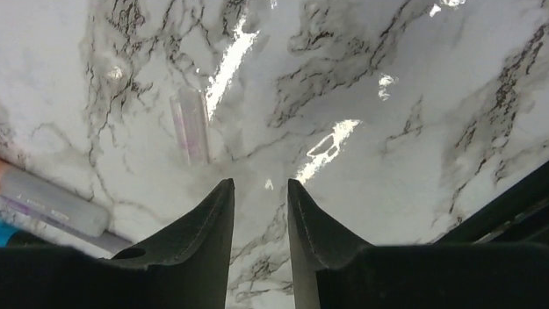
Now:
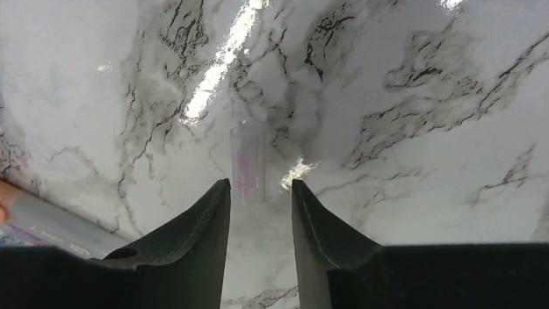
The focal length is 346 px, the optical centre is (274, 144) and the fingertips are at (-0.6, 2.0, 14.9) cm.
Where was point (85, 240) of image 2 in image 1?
[65, 206]
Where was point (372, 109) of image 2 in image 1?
[283, 71]
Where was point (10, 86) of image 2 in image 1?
out of view
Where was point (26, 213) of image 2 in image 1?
[15, 185]
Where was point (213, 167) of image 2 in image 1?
[164, 133]
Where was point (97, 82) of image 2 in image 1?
[62, 62]
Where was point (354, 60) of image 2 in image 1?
[261, 29]
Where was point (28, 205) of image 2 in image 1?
[16, 178]
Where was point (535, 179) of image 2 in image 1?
[430, 127]
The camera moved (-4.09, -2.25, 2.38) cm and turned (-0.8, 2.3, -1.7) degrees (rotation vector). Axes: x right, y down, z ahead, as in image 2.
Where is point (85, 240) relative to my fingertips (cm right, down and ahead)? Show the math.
Match in image 1: (65, 206)
Lens distortion: small
Without the rotation = (65, 206) rotated by (0.8, -2.3, 1.7) degrees = (44, 196)
Parallax in y = 196 - 240 = -44 px
Pixels from centre = 196 - 144 = 52 px
Depth = (focal length * move down - pixels from centre * move ahead) / parallax = (346 * (-2.25) - 52 * 2.38) / (-44) = (-778.5 - 123.76) / (-44) = -902.26 / (-44) = 20.5 cm
Right of the camera ≈ -11.3 cm
Down from the camera ≈ 5.8 cm
Offset = (right, down, depth) - fingertips = (-11.3, 5.8, 20.5) - (-0.6, 2.0, 14.9) = (-10.7, 3.8, 5.6) cm
Is that point where the fingertips would close? no
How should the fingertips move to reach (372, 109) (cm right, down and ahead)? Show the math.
Match in image 1: (283, 71)
Lens distortion: small
Without the rotation = (283, 71) rotated by (0.8, -2.3, 1.7) degrees = (271, 66)
Parallax in x = 271 - 372 = -101 px
Pixels from centre = 271 - 274 = -3 px
Depth = (focal length * move right - pixels from centre * move ahead) / parallax = (346 * (-4.09) - (-3) * 2.38) / (-101) = (-1415.14 - (-7.14)) / (-101) = -1408 / (-101) = 13.9 cm
Right of the camera = (x - centre x) * depth / focal length = (372 - 274) * 13.9 / 346 = 3.9 cm
Down from the camera = (y - centre y) * depth / focal length = (109 - 144) * 13.9 / 346 = -1.4 cm
Offset = (right, down, depth) - fingertips = (3.9, -1.4, 13.9) - (-0.6, 2.0, 14.9) = (4.5, -3.4, -1.0) cm
Is that point where the fingertips would close? no
